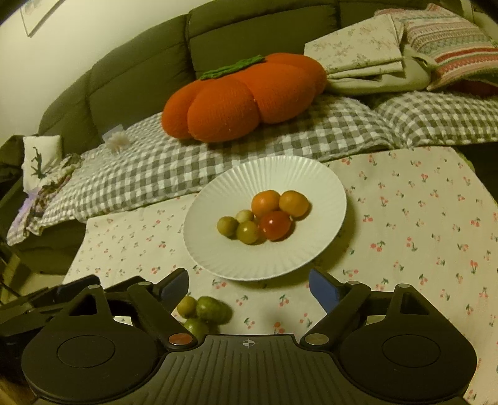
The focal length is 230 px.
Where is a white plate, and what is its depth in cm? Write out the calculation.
Position in the image: (230, 259)
Opposite edges: (184, 240), (345, 196)
Size in the image = sqrt((345 - 184)**2 + (240 - 196)**2) = 167 px
Physical size ~ 20.4 cm
Distance from the camera = focal length * physical size / size in the image = 230 * 20.4 / 167 = 28.1 cm
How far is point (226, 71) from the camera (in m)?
0.396
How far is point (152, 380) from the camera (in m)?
0.039
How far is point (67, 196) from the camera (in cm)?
55.4
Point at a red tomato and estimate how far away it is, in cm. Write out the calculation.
Position in the image: (275, 224)
Opposite edges: (262, 231), (290, 217)
Size in the image = sqrt((290 - 262)**2 + (231 - 217)**2) = 31 px
Physical size ~ 3.6 cm
Distance from the camera = focal length * physical size / size in the image = 230 * 3.6 / 31 = 26.7 cm
